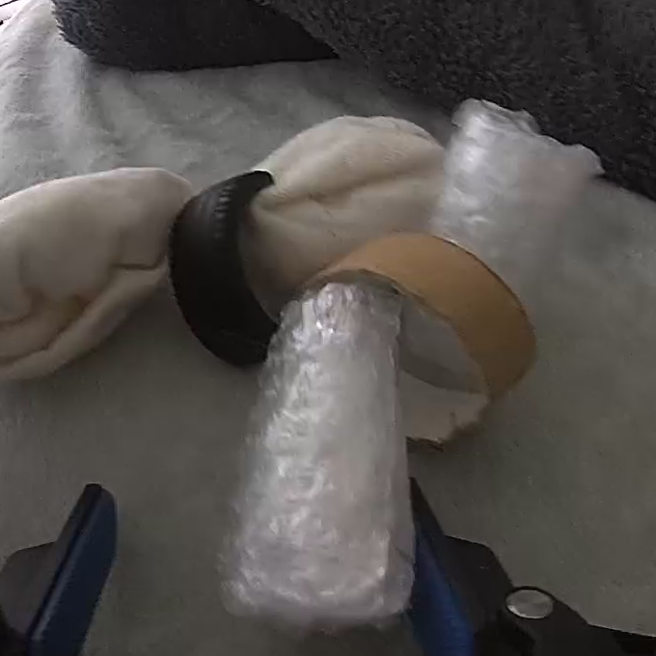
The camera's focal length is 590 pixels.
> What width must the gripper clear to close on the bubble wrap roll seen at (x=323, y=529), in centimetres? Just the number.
2.7
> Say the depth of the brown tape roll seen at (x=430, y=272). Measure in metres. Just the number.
0.113
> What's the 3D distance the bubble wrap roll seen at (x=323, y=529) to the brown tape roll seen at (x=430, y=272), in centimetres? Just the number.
5.5
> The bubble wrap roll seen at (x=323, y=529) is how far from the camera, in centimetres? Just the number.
8.8
